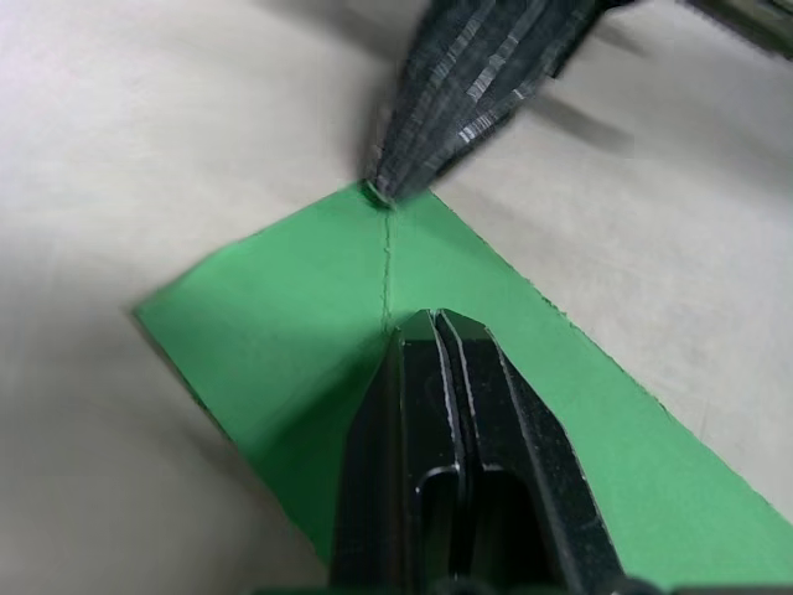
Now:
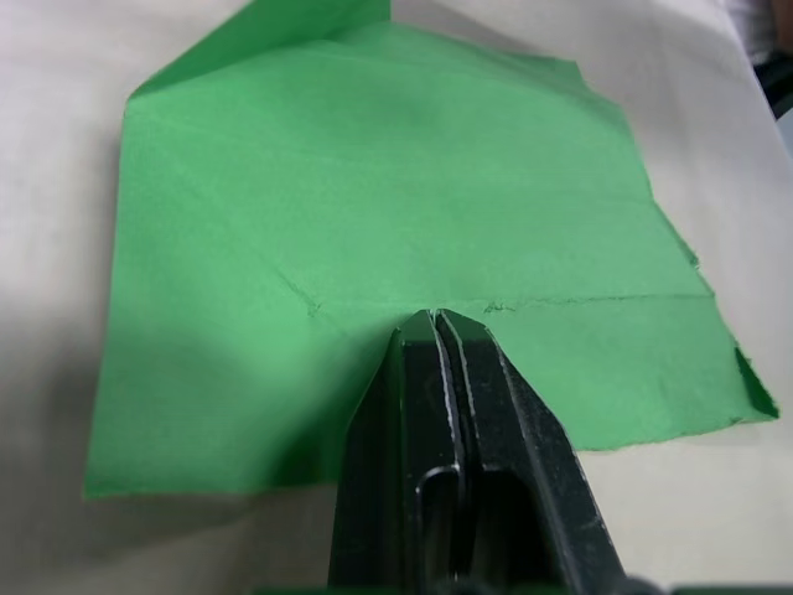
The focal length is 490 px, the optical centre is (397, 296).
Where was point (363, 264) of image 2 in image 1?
hidden
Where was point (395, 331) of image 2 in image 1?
on the gripper
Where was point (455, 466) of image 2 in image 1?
on the gripper
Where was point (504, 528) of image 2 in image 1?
on the gripper
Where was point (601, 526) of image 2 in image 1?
on the gripper
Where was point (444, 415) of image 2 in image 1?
on the gripper
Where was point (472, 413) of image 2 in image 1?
on the gripper
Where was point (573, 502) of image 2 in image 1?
on the gripper
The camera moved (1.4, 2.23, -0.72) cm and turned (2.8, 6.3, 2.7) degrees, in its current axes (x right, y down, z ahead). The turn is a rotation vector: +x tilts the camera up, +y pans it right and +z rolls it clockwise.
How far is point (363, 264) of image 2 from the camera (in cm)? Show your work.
In image 1: hidden, so can't triangulate
Estimated depth ≈ 10.4 cm
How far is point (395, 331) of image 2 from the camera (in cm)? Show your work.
In image 1: it moves with the camera, so can't triangulate
Estimated depth ≈ 7.9 cm
